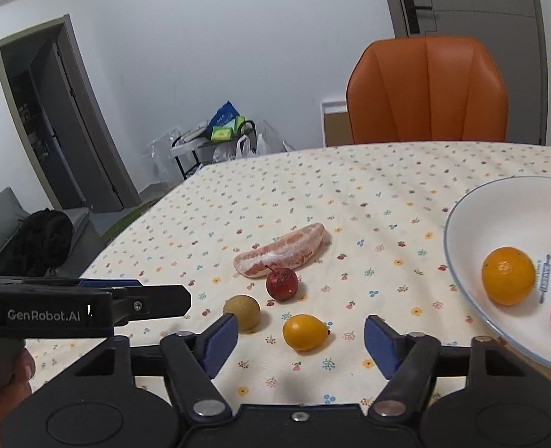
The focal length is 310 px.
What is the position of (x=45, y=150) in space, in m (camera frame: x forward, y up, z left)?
(2.854, 0.925, 2.780)

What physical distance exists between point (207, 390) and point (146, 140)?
2835 mm

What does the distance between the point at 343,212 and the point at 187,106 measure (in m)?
2.21

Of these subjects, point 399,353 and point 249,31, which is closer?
point 399,353

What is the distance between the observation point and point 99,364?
2.82 inches

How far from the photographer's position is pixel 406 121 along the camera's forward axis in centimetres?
84.3

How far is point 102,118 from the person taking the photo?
2.38 m

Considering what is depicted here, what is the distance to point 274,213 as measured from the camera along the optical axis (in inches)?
14.08

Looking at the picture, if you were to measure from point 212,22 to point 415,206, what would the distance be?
2.04 m

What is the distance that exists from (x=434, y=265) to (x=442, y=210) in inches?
3.31

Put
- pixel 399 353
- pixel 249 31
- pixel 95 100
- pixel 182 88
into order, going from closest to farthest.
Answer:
pixel 399 353, pixel 249 31, pixel 182 88, pixel 95 100

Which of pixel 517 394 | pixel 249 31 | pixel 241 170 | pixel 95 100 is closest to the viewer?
pixel 517 394

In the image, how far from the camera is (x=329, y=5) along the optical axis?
55.71 inches

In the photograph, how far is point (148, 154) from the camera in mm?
2535

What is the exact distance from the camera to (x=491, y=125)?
63.4cm

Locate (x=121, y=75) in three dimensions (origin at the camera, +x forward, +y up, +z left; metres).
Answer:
(2.207, 1.299, 1.356)

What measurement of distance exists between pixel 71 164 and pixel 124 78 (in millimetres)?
1229

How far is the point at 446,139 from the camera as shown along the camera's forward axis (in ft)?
2.61

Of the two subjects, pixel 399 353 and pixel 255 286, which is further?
pixel 255 286

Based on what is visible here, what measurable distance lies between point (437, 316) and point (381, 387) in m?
0.06

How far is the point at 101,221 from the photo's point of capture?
285.5 centimetres

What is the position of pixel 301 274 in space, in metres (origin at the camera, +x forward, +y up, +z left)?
(0.256, -0.042, -0.021)

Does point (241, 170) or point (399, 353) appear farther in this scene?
point (241, 170)
